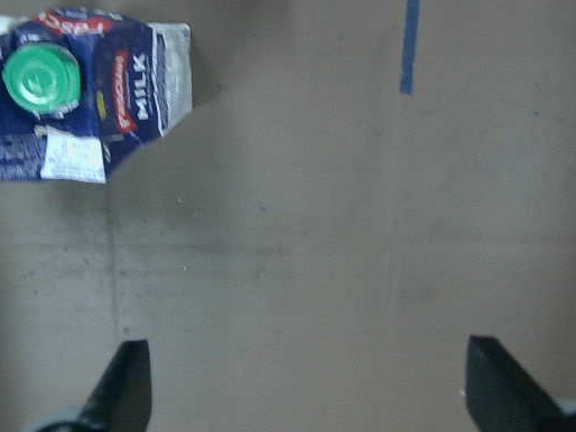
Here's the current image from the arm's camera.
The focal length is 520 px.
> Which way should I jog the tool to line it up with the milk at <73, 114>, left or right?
left
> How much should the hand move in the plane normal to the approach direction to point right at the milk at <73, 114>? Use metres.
0.102 left; 0.072 up
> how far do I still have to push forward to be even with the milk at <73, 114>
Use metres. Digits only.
0.088
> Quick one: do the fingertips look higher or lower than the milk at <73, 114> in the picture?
lower
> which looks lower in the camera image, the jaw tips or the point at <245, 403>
the point at <245, 403>
